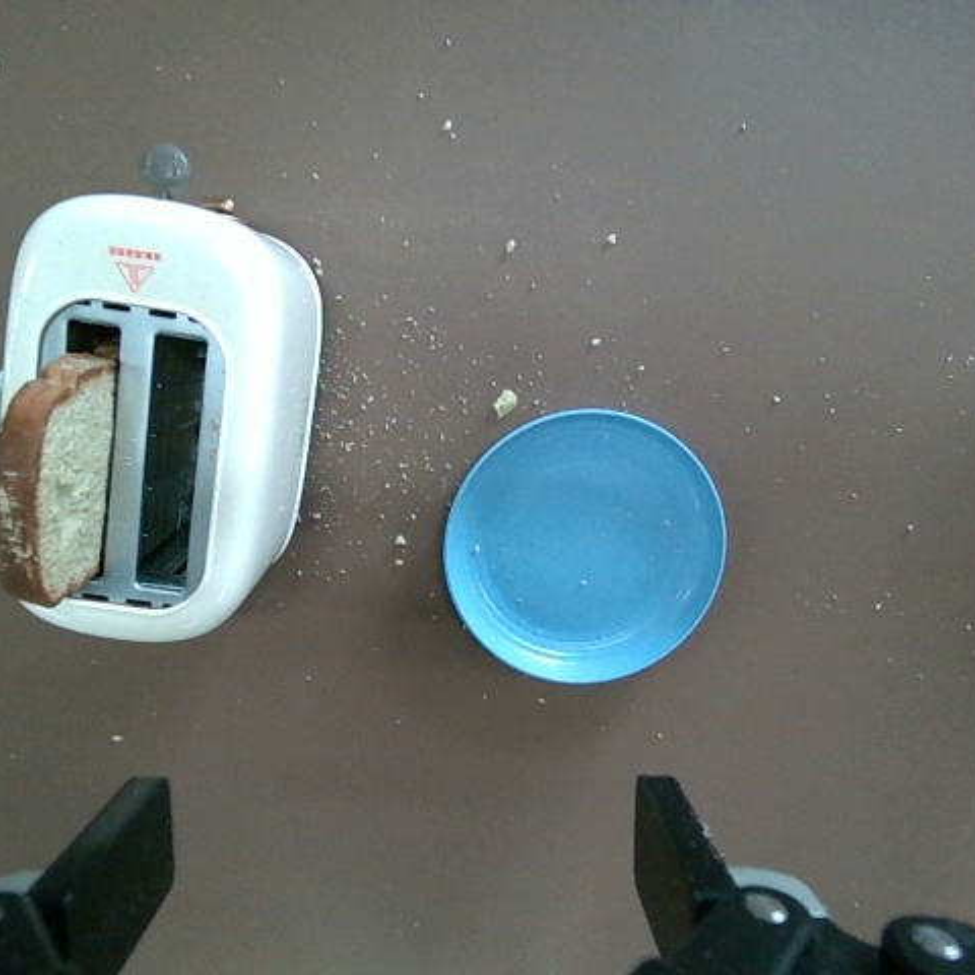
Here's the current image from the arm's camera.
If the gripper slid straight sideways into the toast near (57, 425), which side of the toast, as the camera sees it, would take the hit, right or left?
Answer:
right
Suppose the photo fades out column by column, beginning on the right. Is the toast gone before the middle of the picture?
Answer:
no
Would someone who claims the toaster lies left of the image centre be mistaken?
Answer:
no
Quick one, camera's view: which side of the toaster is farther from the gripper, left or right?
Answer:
left
